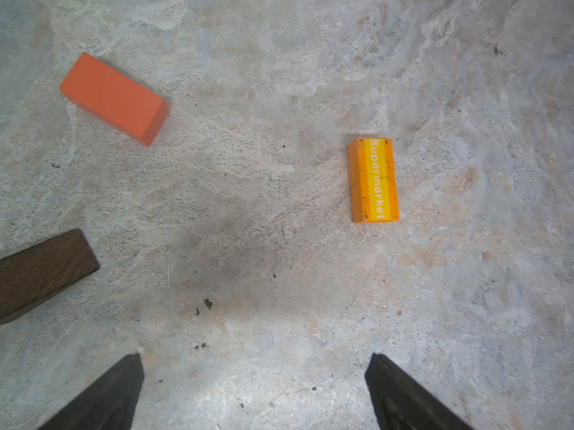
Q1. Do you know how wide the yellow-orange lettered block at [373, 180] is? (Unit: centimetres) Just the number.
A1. 3.2

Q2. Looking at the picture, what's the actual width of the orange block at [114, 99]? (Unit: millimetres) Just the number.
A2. 32

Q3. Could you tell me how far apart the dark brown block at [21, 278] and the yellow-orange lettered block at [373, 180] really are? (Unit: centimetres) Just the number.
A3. 23.3

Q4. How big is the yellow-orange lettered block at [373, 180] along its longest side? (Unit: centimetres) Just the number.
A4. 5.8

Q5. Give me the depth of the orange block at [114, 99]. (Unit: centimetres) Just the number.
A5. 15.9

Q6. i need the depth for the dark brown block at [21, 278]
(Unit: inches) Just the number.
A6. 5.6

